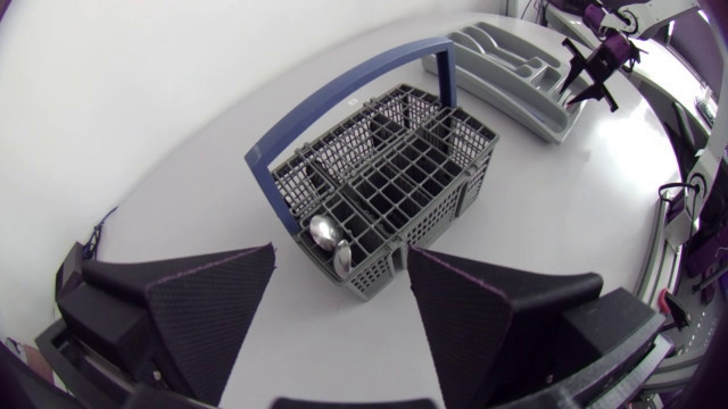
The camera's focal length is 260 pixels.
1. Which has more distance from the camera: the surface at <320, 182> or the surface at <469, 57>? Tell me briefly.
Farther: the surface at <469, 57>
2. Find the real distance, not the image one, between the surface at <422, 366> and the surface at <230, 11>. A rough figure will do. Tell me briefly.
Somewhere around 750 millimeters.
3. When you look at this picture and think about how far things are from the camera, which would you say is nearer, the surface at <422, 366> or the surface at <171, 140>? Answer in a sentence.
Pretty sure it's the surface at <422, 366>.
